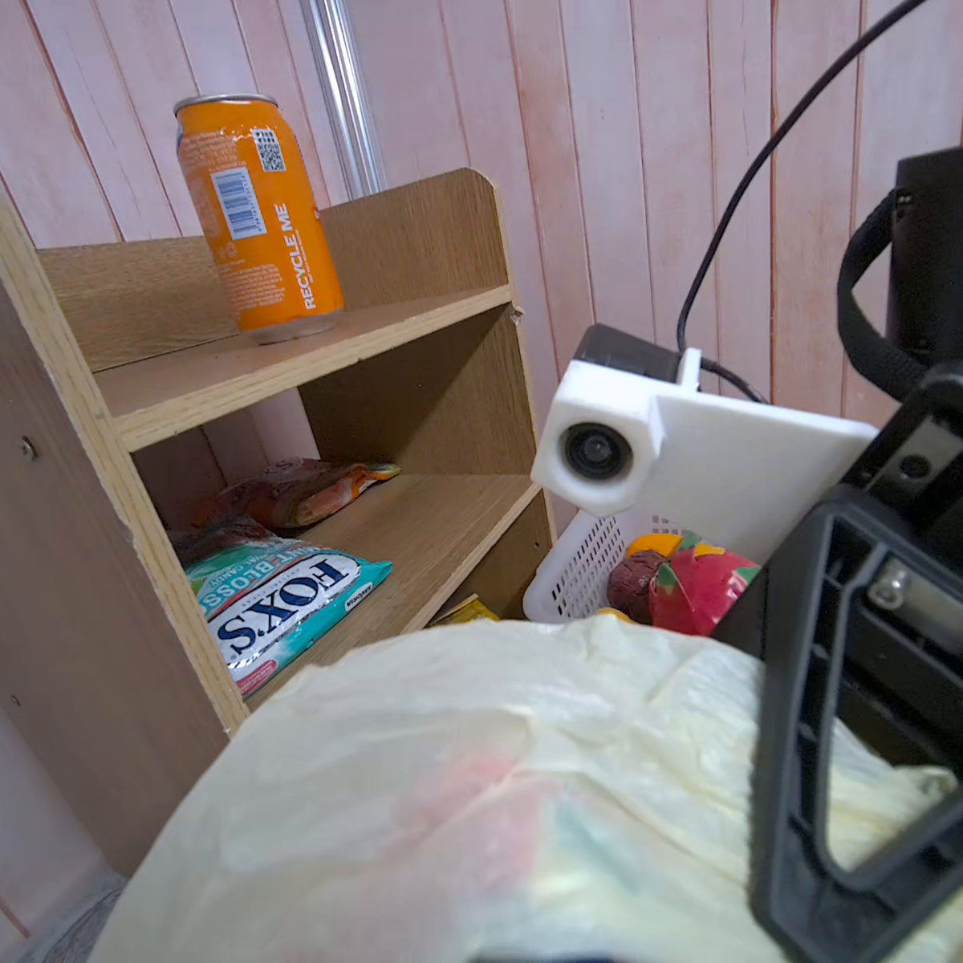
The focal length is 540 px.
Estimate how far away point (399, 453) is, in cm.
53.5
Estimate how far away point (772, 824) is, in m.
0.09
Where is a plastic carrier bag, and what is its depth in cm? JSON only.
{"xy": [481, 794], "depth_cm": 8.1}
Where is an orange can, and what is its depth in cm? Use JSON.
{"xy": [241, 158], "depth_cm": 28.4}
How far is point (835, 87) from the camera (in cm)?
46.1
